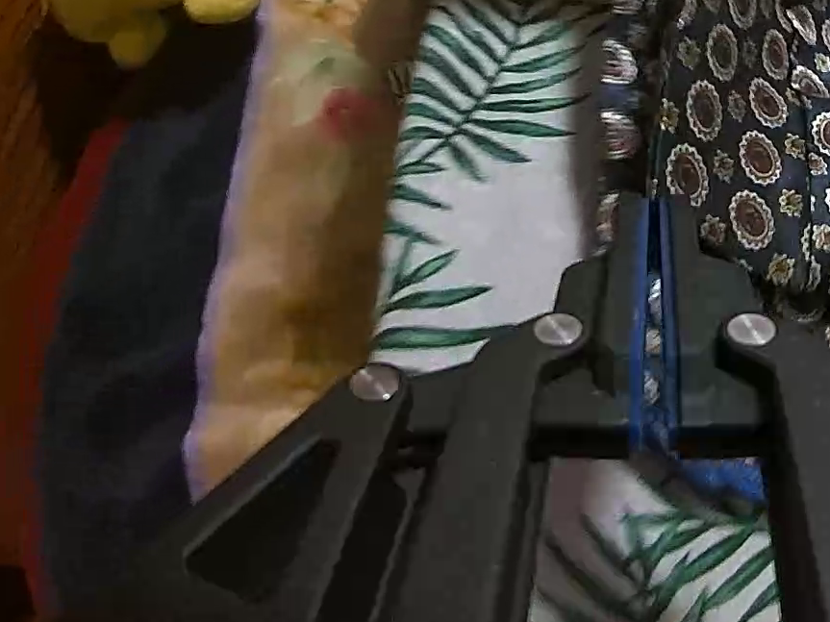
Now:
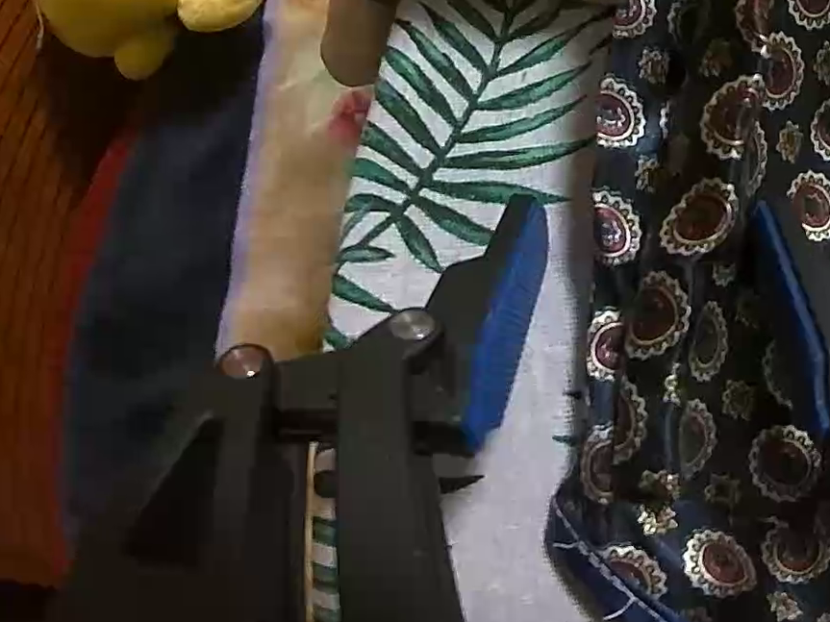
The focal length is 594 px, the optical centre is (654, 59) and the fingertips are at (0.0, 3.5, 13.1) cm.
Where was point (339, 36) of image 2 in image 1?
[373, 21]
